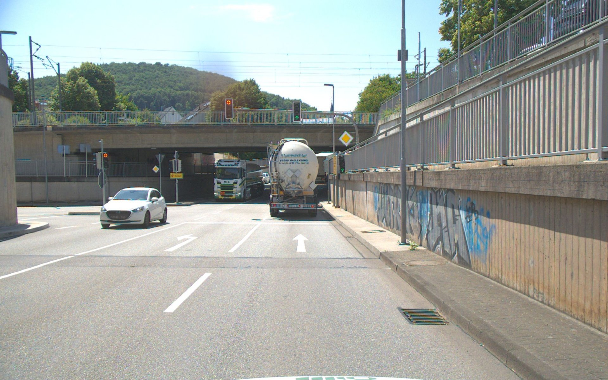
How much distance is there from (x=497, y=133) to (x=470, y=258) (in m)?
2.22

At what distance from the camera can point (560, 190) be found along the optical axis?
5.56 m

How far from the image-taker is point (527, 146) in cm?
675

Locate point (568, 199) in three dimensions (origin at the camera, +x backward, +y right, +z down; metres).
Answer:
(-5.59, 2.84, 0.13)

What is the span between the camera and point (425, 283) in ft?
25.3

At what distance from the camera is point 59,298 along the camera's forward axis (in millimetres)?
7152

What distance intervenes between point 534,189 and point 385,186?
35.9ft

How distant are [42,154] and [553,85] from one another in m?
45.9

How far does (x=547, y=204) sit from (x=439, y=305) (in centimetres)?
183

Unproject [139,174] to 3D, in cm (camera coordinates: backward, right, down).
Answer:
(-5584, -1846, -132)

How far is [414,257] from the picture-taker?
405 inches

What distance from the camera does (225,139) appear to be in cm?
4752

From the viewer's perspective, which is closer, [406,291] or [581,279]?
[581,279]

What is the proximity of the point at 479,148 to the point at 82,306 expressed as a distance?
6.42 meters

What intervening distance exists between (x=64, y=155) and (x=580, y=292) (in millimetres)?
43451

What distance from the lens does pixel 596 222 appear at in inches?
200

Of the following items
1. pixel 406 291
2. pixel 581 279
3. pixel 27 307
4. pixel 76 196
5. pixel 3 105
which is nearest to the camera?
pixel 581 279

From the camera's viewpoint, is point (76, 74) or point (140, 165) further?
point (76, 74)

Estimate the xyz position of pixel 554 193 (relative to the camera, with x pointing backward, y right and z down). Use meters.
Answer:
(-5.70, 2.74, 0.07)

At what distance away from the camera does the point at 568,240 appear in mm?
5633

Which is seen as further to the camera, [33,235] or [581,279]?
[33,235]

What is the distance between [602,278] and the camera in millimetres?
4996

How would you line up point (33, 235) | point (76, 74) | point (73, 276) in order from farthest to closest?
point (76, 74) → point (33, 235) → point (73, 276)
